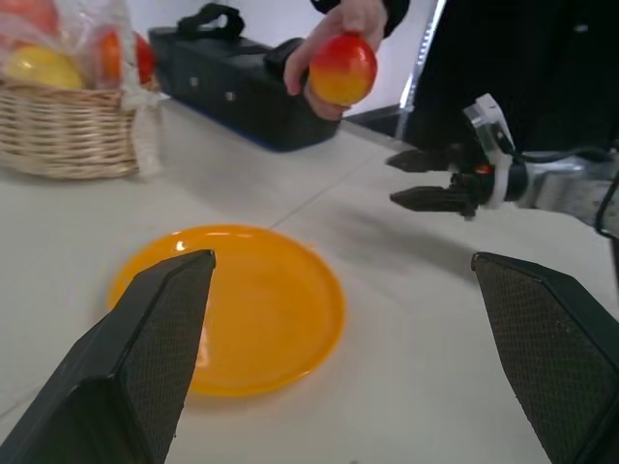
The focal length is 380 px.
How far apart are the plate seen at x=243, y=309 and pixel x=491, y=289 in real space, point to point (centimeters)? Leave out the unit.
26.5
the camera and the fruit seen at x=340, y=68 more than 20 cm apart?
Yes.
How much more depth does pixel x=137, y=180 have than pixel x=297, y=381 (centimeters)? Leave out the unit.
17.5
what depth is pixel x=491, y=289 at
[centimeters] Leave out the unit.
9.0
please estimate depth for the plate seen at x=243, y=309
[centimeters] Leave out the unit.
32.9
How far away from the viewer does pixel x=521, y=380 sit (centimeters)? Leave out the unit.
8.1
Pixel x=404, y=167 is how far from the camera (centimeters)? Leave out the unit.
43.6
What's the distance from my viewpoint to pixel x=505, y=277 (centimeters)? Leave out the unit.
8.4
